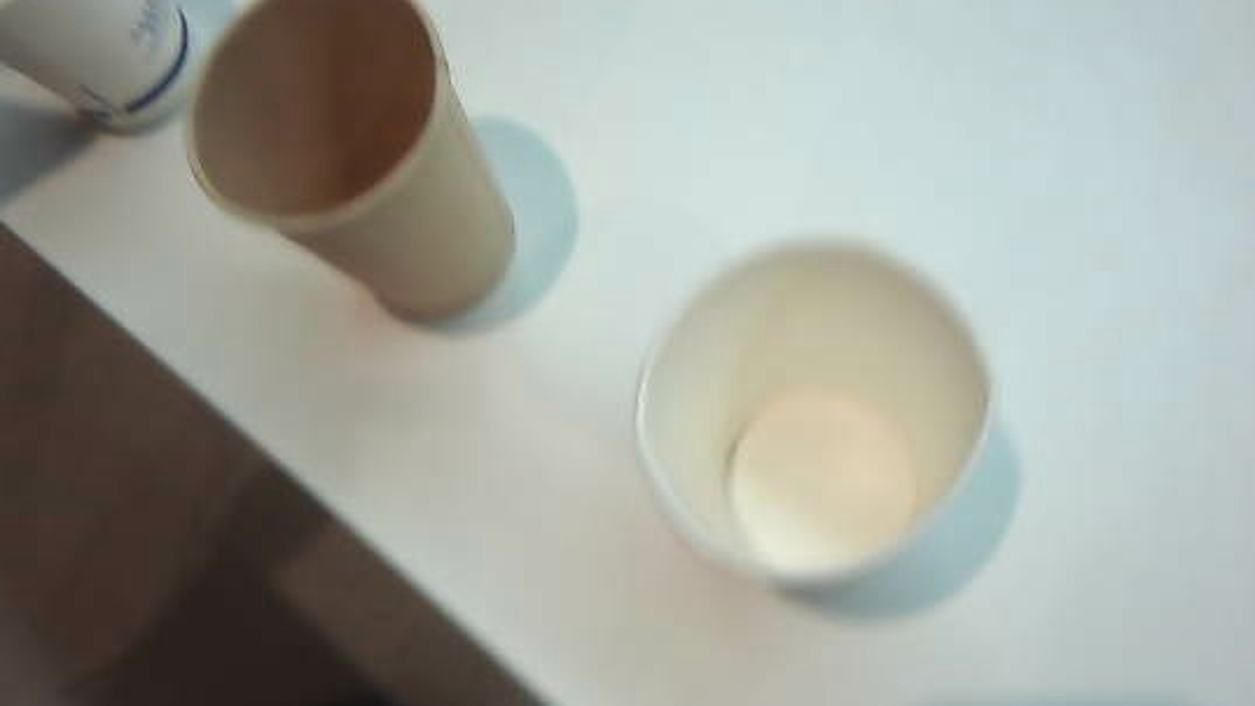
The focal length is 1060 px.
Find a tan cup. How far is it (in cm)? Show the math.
Pixel: (328, 132)
Endpoints: (221, 41), (511, 220)
Size in the image = sqrt((511 - 221)**2 + (220 - 41)**2) = 341 px
True size ~ 10.0 cm
Distance = focal length * true size / size in the image = 1060 * 10.0 / 341 = 31.1 cm
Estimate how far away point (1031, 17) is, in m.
0.325
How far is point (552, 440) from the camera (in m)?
0.330
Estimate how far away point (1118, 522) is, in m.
0.279
